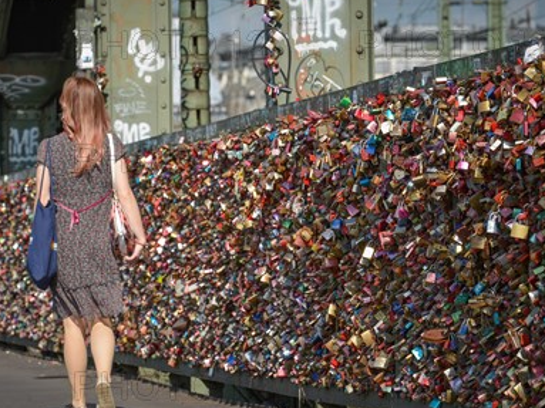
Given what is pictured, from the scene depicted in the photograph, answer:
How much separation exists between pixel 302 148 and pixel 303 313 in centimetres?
83

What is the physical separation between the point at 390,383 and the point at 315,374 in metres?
1.08

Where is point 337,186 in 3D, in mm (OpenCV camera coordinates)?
(312, -81, 8983)

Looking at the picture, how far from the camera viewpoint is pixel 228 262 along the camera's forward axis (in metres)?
10.8

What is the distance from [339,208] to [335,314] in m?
0.52

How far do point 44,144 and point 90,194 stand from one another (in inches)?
14.6

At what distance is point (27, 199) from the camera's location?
1641 cm

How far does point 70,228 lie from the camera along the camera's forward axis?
9839 mm

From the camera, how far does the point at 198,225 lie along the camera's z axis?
11.5 meters

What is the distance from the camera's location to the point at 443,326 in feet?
25.4

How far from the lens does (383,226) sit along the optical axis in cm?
839

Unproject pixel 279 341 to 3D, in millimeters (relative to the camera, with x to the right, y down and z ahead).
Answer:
(37, 729, 9938)

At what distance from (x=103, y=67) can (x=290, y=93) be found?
5.01 meters

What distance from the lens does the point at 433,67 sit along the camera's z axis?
7949 mm

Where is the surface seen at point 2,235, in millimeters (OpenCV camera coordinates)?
(-2608, 302, 18069)

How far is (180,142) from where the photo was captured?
12197 mm

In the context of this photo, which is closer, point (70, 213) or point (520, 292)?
point (520, 292)

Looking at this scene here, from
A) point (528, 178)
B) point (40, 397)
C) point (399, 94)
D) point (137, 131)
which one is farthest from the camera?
point (137, 131)

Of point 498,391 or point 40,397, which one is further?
point 40,397

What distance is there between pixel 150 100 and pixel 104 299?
325 inches

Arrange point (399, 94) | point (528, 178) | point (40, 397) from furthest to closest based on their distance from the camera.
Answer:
point (40, 397) > point (399, 94) > point (528, 178)

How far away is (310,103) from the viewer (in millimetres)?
9611
